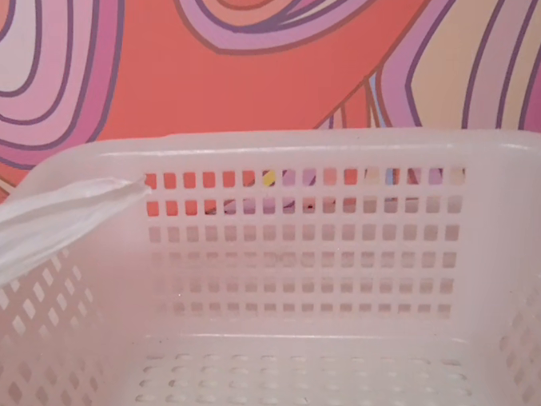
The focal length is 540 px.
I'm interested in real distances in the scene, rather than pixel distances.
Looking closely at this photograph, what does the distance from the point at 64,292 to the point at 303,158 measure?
13.1 centimetres

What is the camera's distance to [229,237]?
280 millimetres

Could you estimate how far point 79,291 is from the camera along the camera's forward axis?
0.836 ft

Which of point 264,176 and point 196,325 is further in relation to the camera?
point 196,325

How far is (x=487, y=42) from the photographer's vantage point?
43.3cm

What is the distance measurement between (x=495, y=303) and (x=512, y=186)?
5.8 cm

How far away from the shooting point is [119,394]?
27.1 centimetres

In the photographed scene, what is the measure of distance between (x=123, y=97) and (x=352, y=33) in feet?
0.603

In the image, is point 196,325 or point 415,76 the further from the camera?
point 415,76

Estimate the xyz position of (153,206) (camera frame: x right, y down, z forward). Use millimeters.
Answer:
(-61, 2, 270)

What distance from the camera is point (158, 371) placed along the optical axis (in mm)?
287

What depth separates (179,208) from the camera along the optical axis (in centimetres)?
27.2

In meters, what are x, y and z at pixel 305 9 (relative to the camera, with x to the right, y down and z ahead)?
(0.023, -0.132, 0.413)

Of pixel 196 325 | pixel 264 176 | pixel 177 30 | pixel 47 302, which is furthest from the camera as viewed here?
pixel 177 30

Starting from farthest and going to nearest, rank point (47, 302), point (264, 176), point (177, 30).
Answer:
point (177, 30) → point (264, 176) → point (47, 302)

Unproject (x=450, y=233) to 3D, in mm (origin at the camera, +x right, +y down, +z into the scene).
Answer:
(93, 16, 289)

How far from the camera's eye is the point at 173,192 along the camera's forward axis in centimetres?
26.9

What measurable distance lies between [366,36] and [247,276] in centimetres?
22.3

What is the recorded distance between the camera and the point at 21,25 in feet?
1.312

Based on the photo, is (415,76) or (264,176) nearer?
(264,176)

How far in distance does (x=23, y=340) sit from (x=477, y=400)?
0.713 feet

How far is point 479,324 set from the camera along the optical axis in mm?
293

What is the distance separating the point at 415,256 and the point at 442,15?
209mm
